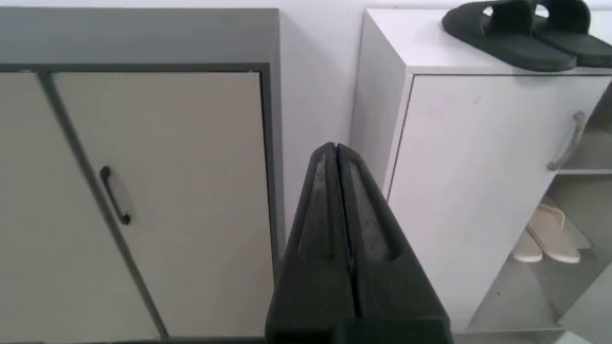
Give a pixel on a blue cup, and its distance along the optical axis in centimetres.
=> I can't answer that: there isn't a blue cup in the photo.
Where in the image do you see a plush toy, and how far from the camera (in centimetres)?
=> I don't see the plush toy anywhere in the frame.
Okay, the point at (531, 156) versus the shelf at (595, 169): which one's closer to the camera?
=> Looks like the point at (531, 156).
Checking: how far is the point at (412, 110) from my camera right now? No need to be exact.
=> Its depth is about 40 cm.
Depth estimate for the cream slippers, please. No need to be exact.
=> About 68 cm.
